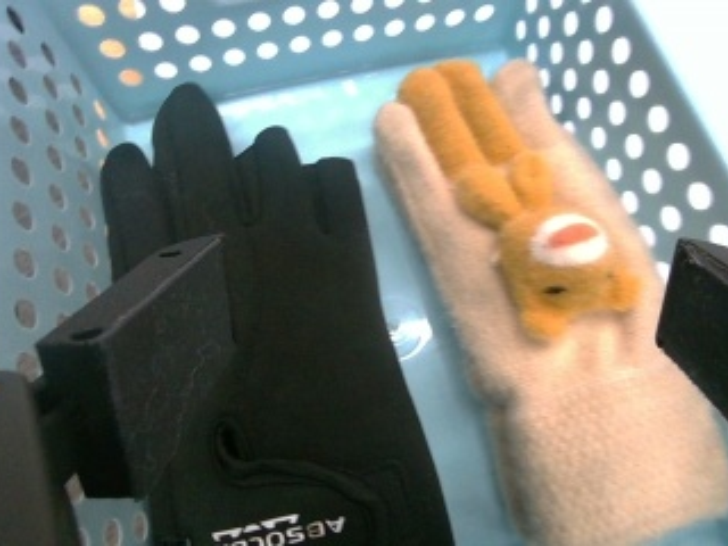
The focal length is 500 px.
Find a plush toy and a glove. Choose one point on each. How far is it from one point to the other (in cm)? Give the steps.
Plush toy: at (567, 276), depth ≈ 15.3 cm
Glove: at (615, 469), depth ≈ 15.0 cm
Gap across the image ≈ 6.1 cm
Depth gap = 15.3 − 15.0 = 0.3 cm
Distance = √(gap across the image² + depth gap²) = √(6.1² + 0.3²) = 6.1 cm
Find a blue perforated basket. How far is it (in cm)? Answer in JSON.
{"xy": [73, 62], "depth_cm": 19.8}
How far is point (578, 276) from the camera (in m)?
0.15
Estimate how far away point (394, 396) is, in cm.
16.4
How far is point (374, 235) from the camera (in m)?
0.22
